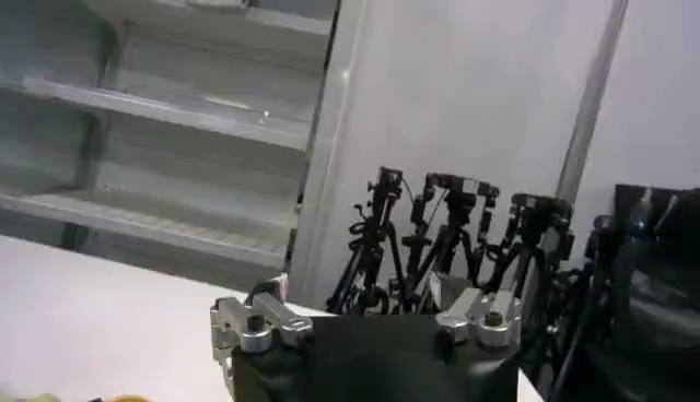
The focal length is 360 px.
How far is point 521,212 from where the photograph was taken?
4.219 feet

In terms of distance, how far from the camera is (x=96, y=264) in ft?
2.022

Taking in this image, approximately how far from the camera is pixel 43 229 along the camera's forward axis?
1.389 m

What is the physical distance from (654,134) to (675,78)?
24.9cm

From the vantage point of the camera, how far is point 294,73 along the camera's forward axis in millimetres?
1433

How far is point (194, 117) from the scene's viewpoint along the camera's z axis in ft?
3.527

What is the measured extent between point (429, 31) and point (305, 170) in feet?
3.218

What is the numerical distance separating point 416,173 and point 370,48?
57.1 centimetres

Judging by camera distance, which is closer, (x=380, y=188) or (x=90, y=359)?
(x=90, y=359)

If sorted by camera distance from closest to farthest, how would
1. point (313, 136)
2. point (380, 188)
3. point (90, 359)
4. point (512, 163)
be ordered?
1. point (90, 359)
2. point (313, 136)
3. point (380, 188)
4. point (512, 163)

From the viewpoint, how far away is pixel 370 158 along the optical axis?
159.9 centimetres

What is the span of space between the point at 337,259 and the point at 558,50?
1.315 m

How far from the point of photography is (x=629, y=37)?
1.532 m

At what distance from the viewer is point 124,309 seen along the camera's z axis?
0.492 metres

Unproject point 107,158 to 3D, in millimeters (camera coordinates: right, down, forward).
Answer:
(-1003, -200, 1461)

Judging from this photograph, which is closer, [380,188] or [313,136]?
[313,136]

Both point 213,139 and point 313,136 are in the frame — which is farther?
point 213,139

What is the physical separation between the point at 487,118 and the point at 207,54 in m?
1.201

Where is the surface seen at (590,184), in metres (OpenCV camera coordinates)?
(1.068, -0.109, 1.627)

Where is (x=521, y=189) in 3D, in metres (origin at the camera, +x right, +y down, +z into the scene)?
(0.760, -0.085, 1.644)

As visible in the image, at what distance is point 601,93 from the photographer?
1.546 meters

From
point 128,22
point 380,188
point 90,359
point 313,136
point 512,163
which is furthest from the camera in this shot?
point 512,163

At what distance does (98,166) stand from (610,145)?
7.194 feet
